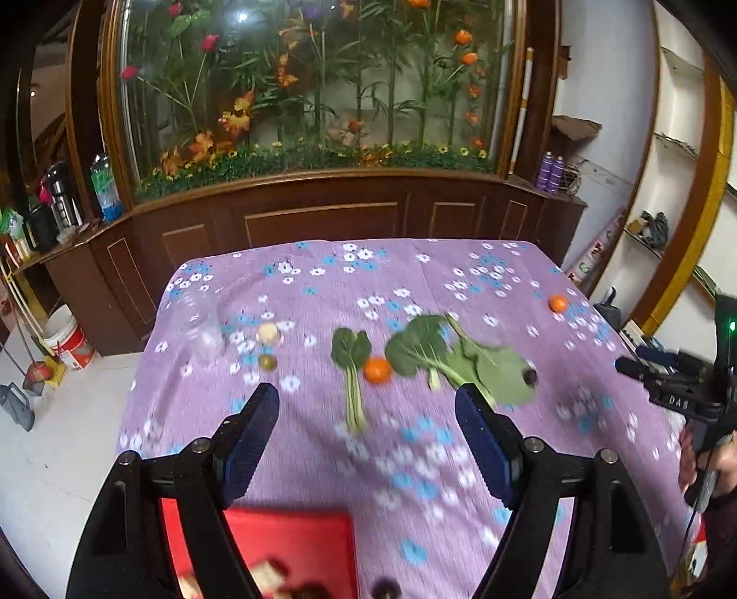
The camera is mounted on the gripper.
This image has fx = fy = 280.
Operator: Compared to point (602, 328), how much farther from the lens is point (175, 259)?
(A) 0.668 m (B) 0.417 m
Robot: A
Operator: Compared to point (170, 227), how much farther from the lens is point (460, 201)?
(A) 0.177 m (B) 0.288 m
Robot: B
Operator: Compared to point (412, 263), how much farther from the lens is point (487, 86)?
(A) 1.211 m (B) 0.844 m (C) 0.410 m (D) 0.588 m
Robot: C
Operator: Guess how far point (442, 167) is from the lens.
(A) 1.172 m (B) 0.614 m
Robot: A
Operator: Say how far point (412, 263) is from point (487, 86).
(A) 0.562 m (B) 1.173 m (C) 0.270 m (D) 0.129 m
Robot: B
